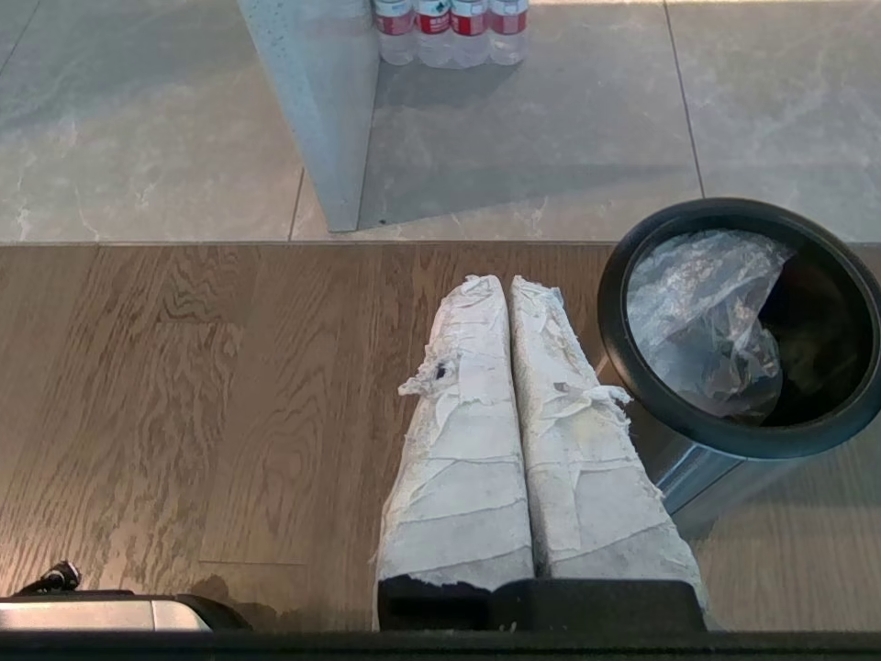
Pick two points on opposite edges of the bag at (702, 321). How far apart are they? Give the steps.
Real size ≈ 10.5 cm
Edge pixels: (625, 313), (763, 328)
Apparent size = √((763 - 625)² + (328 - 313)²) = 139 px
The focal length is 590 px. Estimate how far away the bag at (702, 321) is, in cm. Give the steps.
Distance from the camera = focal length · real size / apparent size = 590 · 10.5 / 139 = 44.6 cm
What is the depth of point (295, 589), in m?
0.673
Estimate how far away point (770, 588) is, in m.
0.649
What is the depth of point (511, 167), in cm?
93.6
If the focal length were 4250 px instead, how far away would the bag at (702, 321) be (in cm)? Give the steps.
Distance from the camera = focal length · real size / apparent size = 4250 · 10.5 / 139 = 321.0 cm
